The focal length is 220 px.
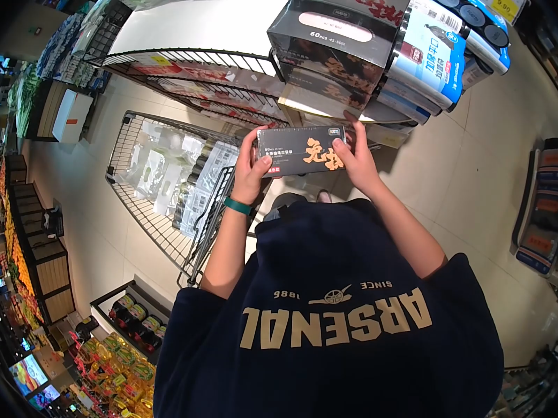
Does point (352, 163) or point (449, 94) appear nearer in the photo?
point (449, 94)

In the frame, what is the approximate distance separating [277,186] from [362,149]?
103.2 cm

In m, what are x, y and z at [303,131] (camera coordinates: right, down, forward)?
(0.043, -0.138, 0.360)

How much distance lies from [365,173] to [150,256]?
1714 millimetres

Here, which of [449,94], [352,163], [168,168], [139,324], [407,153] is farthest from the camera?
[139,324]

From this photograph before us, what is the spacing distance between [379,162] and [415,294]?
1148 mm

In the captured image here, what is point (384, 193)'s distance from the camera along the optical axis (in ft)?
1.191

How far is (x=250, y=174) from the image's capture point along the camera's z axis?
35.5 centimetres

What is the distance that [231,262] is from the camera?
1.255ft

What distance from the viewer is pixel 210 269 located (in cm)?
37.6

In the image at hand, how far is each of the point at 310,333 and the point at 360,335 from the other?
0.052 meters

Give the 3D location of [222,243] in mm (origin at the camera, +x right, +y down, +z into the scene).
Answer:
(-106, 65, 388)

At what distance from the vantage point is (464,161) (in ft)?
3.523

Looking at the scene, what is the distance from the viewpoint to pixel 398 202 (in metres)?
0.358

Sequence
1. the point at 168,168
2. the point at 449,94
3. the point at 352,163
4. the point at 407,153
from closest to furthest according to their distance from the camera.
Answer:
the point at 449,94, the point at 352,163, the point at 168,168, the point at 407,153

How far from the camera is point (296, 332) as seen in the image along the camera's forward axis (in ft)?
0.642

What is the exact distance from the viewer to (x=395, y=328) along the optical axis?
0.565ft

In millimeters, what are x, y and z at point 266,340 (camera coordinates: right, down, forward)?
(-14, 136, 192)

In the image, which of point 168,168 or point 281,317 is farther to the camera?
point 168,168

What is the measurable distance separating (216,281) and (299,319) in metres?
0.207

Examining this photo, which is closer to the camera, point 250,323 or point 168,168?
point 250,323

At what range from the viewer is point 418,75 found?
0.648 ft

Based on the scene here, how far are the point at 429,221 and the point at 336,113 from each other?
1.266 metres
